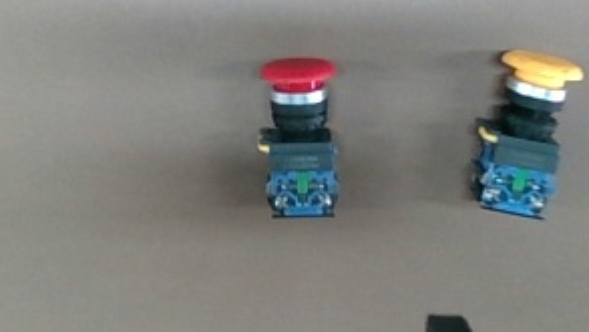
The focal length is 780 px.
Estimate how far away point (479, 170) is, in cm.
40.4
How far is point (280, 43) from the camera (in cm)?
41.4
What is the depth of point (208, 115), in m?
0.421
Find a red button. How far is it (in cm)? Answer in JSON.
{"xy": [284, 73], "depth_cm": 38.6}
